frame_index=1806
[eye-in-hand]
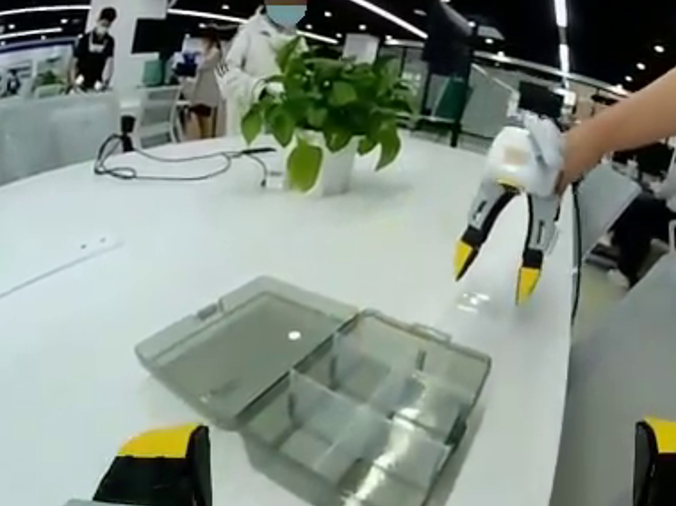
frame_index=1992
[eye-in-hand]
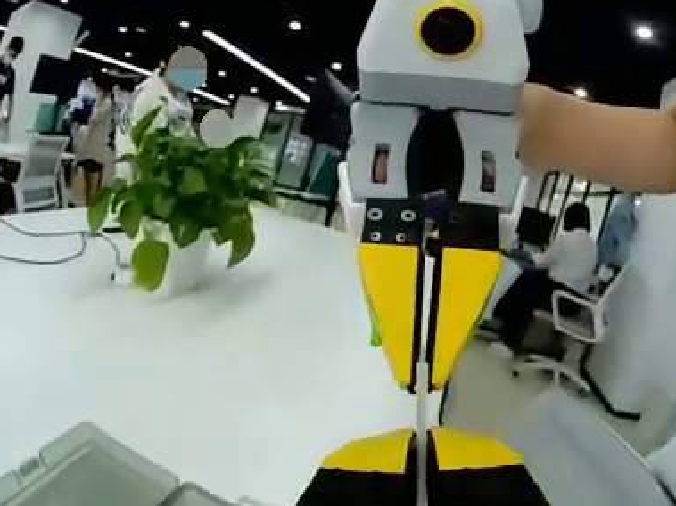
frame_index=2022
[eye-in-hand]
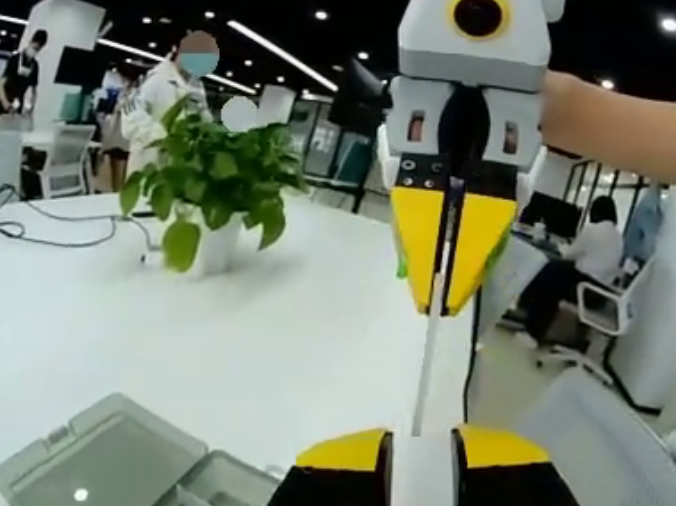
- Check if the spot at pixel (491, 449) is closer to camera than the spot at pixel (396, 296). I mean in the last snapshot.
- Yes
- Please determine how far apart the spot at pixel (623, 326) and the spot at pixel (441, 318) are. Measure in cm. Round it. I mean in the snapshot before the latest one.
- Around 260 cm
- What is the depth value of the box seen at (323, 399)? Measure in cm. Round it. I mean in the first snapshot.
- Around 22 cm
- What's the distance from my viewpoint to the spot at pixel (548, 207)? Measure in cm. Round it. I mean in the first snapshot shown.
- Around 35 cm
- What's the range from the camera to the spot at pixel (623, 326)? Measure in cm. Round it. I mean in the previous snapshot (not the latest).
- Around 191 cm
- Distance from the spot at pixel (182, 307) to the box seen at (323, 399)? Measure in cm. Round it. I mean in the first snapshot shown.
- Around 21 cm
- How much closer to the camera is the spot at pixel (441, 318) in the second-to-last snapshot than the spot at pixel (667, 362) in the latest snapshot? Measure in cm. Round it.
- 135 cm
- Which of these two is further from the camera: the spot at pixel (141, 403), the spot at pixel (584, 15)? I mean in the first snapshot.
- The spot at pixel (584, 15)
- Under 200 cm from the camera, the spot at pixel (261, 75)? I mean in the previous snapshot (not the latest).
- No
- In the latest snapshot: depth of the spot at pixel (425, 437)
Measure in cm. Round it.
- Around 37 cm
